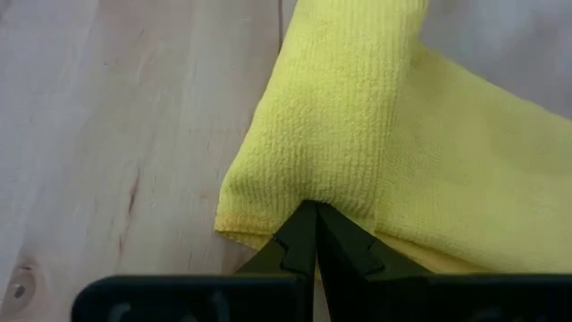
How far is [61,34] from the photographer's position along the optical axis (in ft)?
0.413

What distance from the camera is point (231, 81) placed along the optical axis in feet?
0.429

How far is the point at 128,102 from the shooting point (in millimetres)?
119

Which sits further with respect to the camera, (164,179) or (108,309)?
(164,179)

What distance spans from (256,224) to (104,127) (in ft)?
0.240

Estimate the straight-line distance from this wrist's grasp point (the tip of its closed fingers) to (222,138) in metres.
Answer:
0.049

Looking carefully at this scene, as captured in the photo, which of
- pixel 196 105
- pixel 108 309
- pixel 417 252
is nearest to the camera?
pixel 108 309

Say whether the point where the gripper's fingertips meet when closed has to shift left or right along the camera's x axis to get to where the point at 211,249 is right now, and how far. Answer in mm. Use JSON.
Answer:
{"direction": "left", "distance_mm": 38}

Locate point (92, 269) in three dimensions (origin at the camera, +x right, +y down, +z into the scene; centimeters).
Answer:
(-6.6, 3.6, 9.6)

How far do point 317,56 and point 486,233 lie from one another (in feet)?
0.294

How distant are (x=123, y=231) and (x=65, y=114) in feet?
0.176

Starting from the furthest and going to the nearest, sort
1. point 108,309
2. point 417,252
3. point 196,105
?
point 196,105 > point 417,252 > point 108,309

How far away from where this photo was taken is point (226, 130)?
0.122 m

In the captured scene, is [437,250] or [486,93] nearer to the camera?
[437,250]

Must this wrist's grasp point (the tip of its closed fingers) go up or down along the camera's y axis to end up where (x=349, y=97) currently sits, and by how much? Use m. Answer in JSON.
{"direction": "up", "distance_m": 0.042}

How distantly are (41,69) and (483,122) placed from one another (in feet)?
0.627

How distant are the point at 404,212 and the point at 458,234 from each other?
0.022m

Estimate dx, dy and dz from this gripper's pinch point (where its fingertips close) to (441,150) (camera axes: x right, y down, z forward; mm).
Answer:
(53, -24, 10)

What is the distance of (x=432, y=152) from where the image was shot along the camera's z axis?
118mm

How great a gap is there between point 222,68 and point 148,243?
0.264 feet

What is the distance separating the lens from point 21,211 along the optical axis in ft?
0.323

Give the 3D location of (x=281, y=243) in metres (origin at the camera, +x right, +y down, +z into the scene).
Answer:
(-0.002, 0.020, 0.071)

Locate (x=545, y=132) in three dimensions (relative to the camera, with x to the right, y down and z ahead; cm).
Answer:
(11.7, -1.4, 13.0)

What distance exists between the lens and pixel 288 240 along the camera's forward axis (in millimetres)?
73

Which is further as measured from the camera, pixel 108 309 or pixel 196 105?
pixel 196 105

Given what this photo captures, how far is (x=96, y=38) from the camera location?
128 mm

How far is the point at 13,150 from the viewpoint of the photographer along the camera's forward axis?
105 mm
